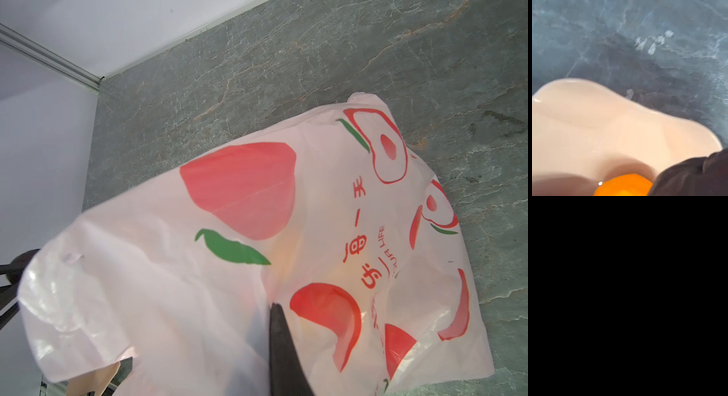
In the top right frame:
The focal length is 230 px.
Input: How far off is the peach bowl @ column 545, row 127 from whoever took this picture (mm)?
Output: 195 mm
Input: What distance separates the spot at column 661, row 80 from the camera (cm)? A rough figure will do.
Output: 23 cm
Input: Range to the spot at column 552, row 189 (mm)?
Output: 226 mm
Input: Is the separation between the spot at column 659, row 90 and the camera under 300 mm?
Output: yes
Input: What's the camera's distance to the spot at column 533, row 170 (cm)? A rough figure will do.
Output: 22 cm
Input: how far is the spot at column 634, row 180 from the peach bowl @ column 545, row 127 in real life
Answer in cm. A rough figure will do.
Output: 8 cm
